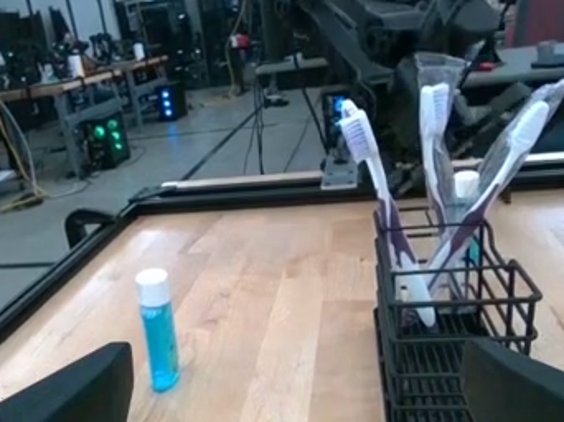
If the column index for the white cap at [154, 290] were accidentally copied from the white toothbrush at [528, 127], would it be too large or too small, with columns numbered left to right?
too large
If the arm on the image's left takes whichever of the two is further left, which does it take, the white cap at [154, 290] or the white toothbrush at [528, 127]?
the white cap
